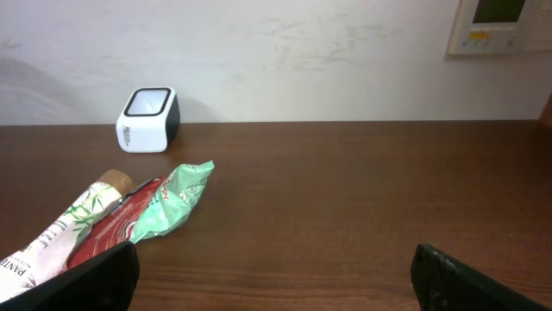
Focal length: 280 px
Q: After turning the picture upside down, would the teal packet at (177, 194) end up nearer the bottom edge than the white barcode scanner?
A: no
Q: If the picture loses rows of pixels from its bottom, does the white barcode scanner outlast the teal packet at (177, 194)?
A: yes
Q: If the goal is to get the white barcode scanner nearer the photo's vertical midline, should I tap its left or right side?
A: left
Q: If someone denied that the white barcode scanner is farther from the camera than the teal packet at (177, 194), would they be wrong or right?
A: wrong
